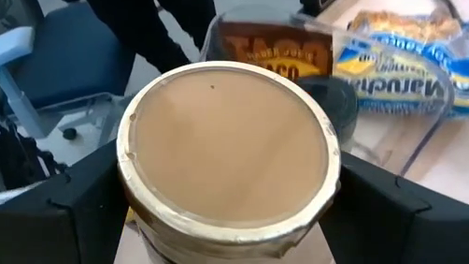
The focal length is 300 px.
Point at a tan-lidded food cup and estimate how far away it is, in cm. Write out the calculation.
Position in the image: (226, 152)
Edge pixels: (117, 165), (340, 157)
Span in pixels = √((340 - 117)² + (165 - 157)²) = 223 px
Actual span ≈ 5.6 cm
Depth = focal length · actual span / span in pixels = 300 · 5.6 / 223 = 7.5 cm
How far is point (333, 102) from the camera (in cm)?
17.5
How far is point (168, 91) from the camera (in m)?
0.093
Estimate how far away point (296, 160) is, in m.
0.078
